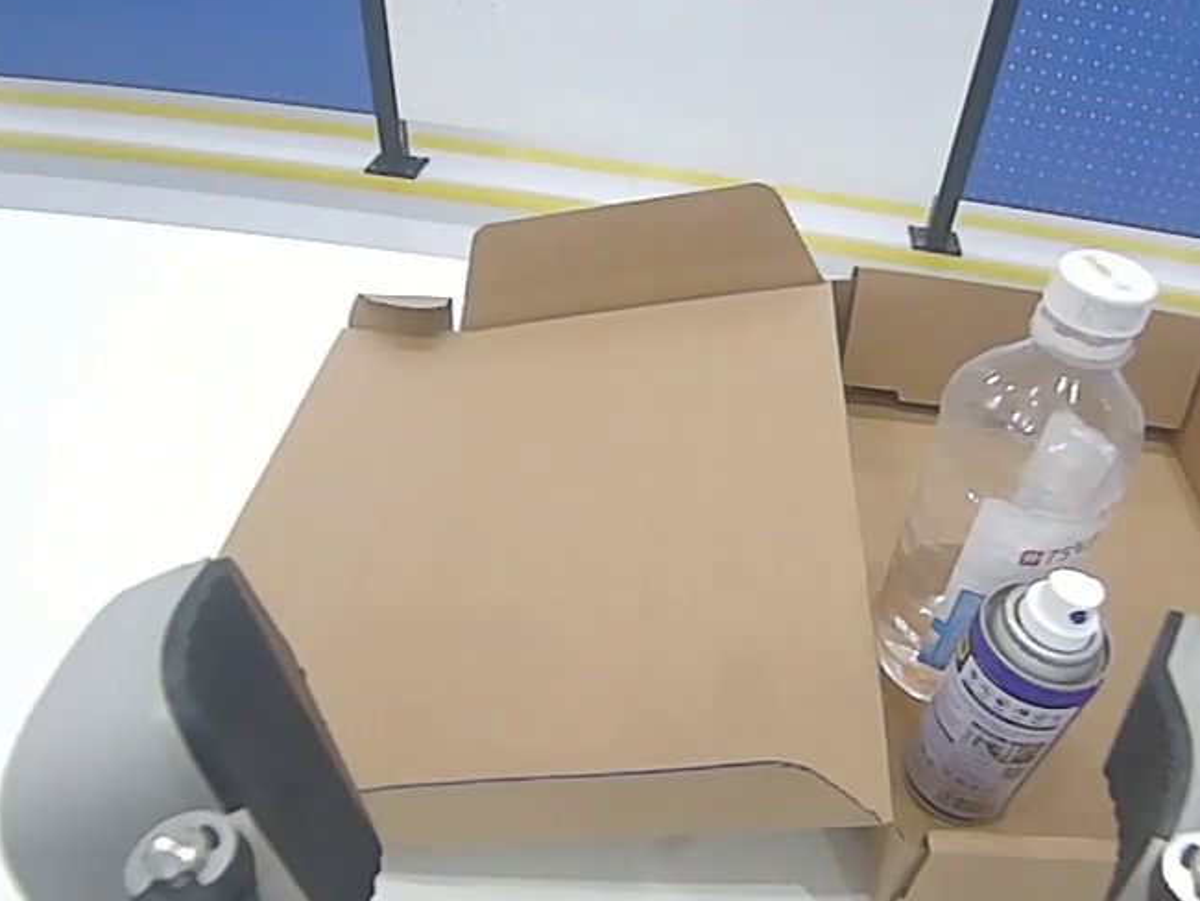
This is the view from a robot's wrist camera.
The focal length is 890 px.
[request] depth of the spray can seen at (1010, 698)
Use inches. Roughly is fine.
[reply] About 11in from the camera.
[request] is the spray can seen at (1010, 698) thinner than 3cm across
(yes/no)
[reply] No.
